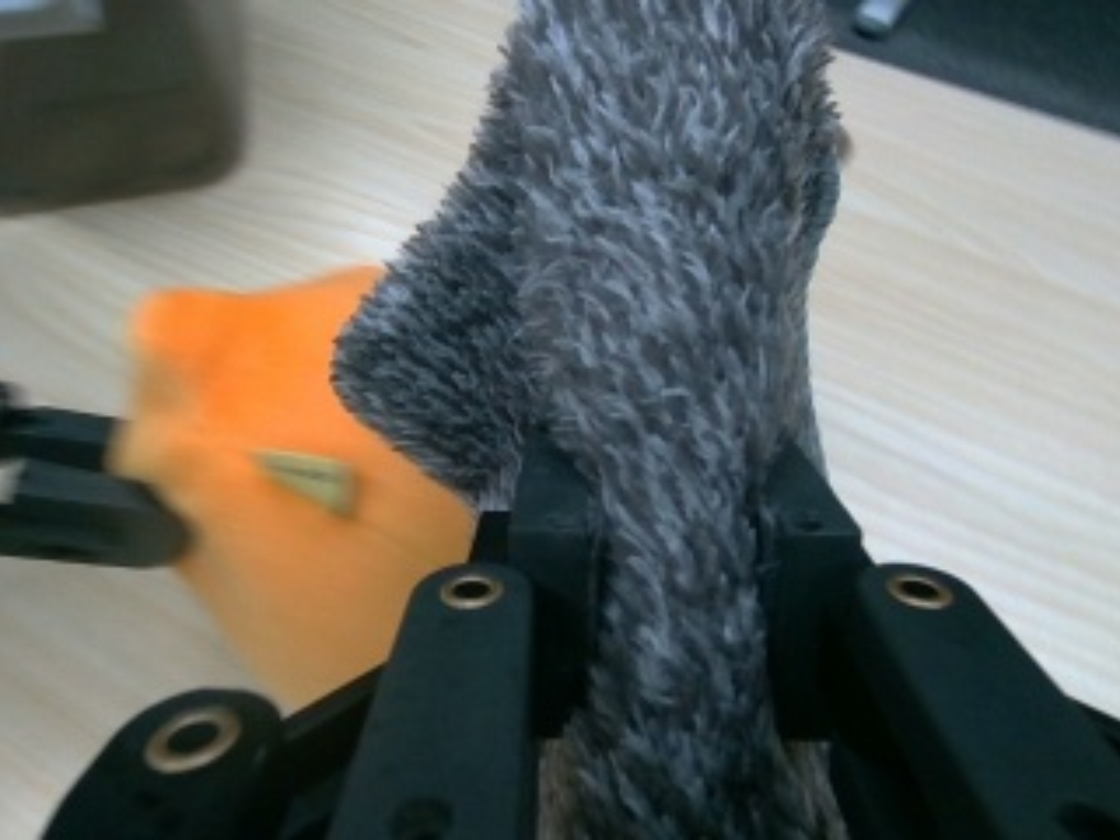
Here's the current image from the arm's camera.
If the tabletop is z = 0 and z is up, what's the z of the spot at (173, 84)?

Its height is 2.0 inches.

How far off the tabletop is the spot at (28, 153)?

It's 1.2 inches up.

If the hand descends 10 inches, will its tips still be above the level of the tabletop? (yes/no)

no

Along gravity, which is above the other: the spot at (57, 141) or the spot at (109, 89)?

The spot at (109, 89) is higher.

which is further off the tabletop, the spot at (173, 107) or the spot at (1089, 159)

The spot at (173, 107) is higher.

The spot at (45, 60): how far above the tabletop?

Its height is 2.8 inches.

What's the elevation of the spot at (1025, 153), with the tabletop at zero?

Its height is 0.0 inches.

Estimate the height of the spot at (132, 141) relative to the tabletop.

It's 1.1 inches up.

